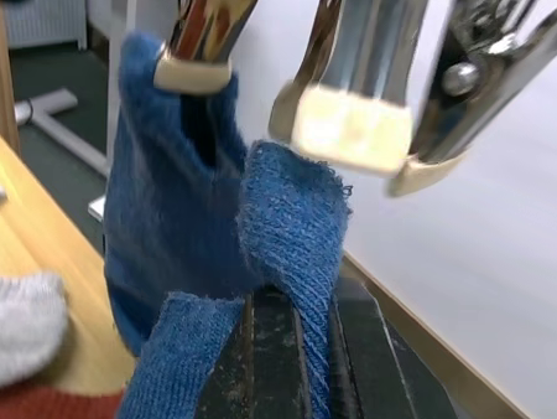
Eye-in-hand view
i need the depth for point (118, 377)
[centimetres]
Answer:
25.1 centimetres
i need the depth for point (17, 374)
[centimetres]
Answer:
21.8 centimetres
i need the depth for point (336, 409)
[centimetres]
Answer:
6.7 centimetres
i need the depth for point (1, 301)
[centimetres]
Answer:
24.5 centimetres
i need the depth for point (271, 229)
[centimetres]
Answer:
8.8 centimetres
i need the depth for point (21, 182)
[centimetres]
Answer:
33.5 centimetres
